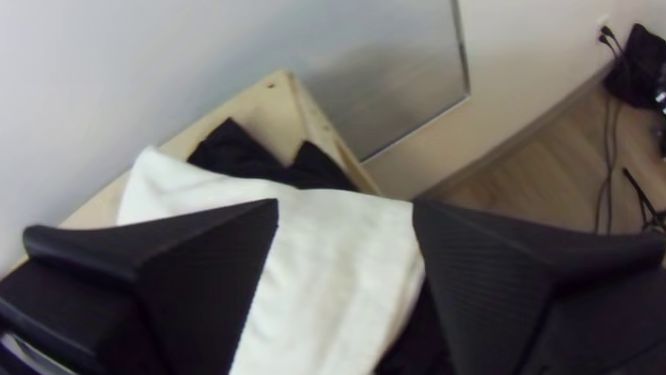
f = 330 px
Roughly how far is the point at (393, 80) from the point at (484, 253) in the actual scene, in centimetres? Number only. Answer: 54.6
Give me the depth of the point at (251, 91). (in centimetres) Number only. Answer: 38.0
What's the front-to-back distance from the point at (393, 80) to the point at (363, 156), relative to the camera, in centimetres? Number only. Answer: 15.7
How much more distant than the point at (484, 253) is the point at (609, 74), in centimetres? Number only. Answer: 83.9
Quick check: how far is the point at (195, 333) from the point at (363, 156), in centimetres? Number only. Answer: 67.3
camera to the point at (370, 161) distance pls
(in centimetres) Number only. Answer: 75.2
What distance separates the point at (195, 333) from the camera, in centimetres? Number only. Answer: 6.4
